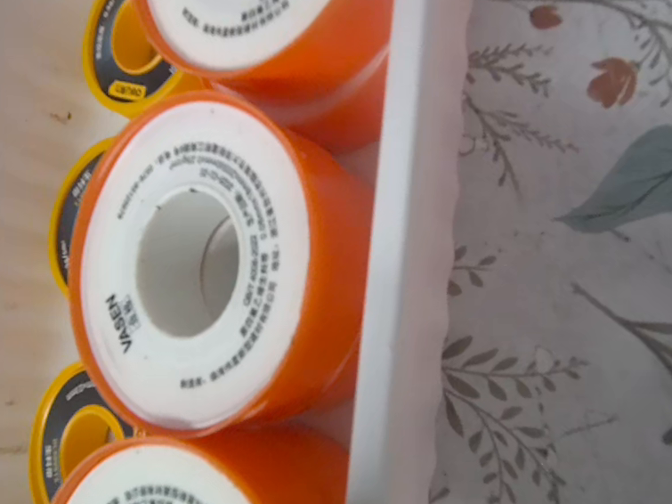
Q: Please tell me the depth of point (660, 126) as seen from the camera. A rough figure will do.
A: 140mm
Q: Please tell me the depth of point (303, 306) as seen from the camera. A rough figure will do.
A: 119mm
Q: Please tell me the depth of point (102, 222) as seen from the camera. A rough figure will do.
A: 150mm
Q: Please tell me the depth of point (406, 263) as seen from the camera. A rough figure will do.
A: 97mm
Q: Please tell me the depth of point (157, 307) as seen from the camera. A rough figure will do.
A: 142mm
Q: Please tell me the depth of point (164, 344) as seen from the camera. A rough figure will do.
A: 136mm
